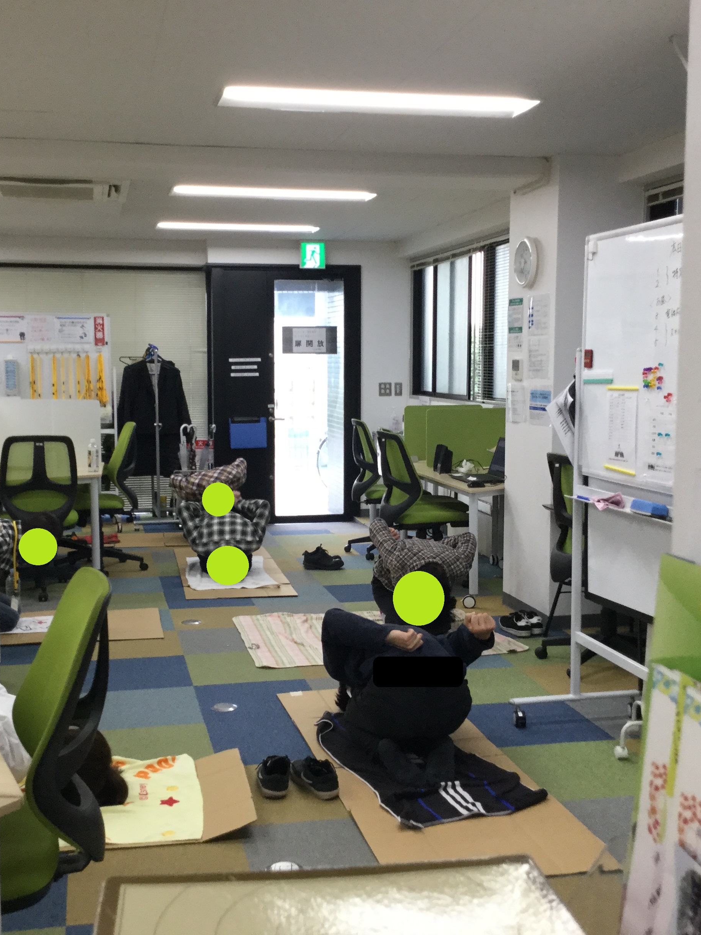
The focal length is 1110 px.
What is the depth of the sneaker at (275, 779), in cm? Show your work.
Edges: (273, 755), (273, 798)
Actual size across the view ≈ 14.8 cm
Size in pixels = 798 − 755 = 43 px
Depth = focal length × actual size / size in pixels = 1110 × 14.8 / 43 = 382.0 cm
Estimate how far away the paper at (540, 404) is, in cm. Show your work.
Edges: (540, 389), (538, 425)
Actual size across the view ≈ 19.5 cm
Size in pixels = √((540 − 538)² + (425 − 389)²) = 36 px
Depth = focal length × actual size / size in pixels = 1110 × 19.5 / 36 = 601.2 cm
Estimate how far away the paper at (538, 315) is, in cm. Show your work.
Edges: (538, 294), (538, 336)
Actual size across the view ≈ 21.8 cm
Size in pixels = 336 − 294 = 42 px
Depth = focal length × actual size / size in pixels = 1110 × 21.8 / 42 = 576.1 cm
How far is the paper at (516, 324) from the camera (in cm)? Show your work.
Edges: (516, 297), (516, 351)
Actual size across the view ≈ 30.4 cm
Size in pixels = 351 − 297 = 54 px
Depth = focal length × actual size / size in pixels = 1110 × 30.4 / 54 = 624.9 cm
